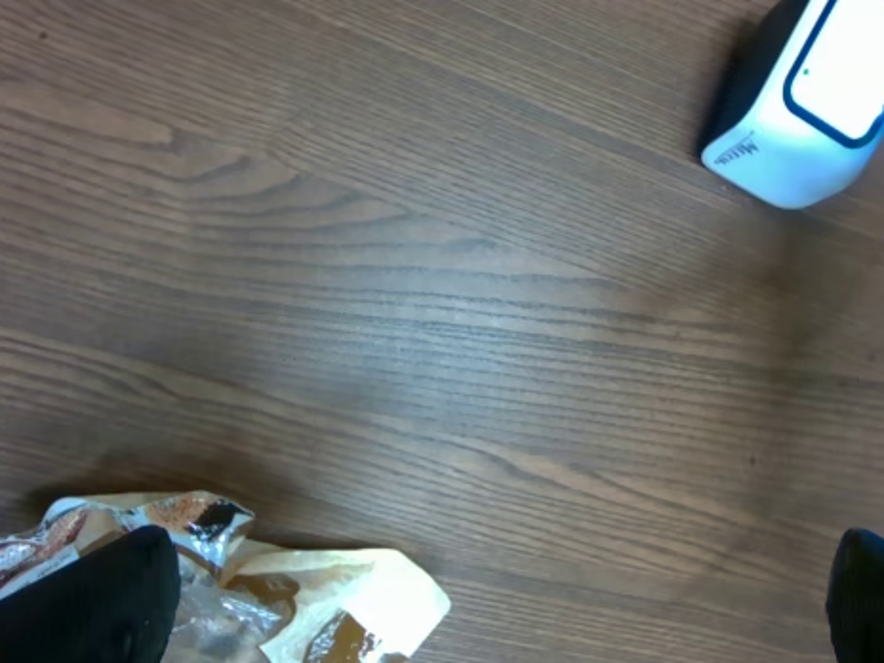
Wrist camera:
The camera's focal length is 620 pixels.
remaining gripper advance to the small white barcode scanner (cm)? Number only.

32.8

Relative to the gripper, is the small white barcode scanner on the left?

No

